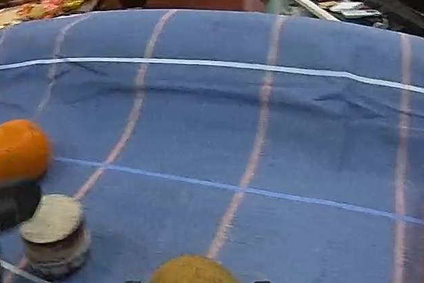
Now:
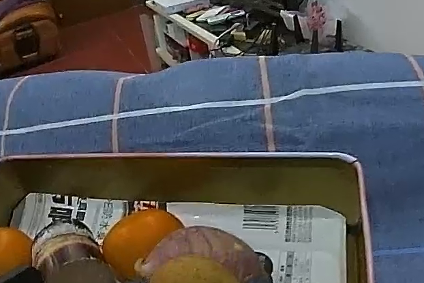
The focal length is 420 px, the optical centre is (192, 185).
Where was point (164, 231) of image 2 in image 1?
out of view
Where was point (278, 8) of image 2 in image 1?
[423, 18]
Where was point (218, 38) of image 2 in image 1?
hidden
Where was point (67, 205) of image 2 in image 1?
out of view
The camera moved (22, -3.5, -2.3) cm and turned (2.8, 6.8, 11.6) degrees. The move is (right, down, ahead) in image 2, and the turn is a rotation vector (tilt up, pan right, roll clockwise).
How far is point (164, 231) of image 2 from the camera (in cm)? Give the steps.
Match in image 1: out of view, so can't triangulate
Depth by eye: about 18.2 cm
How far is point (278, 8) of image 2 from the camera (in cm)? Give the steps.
Match in image 1: (423, 18)
Lens distortion: too large to triangulate
Depth by eye: about 136.8 cm
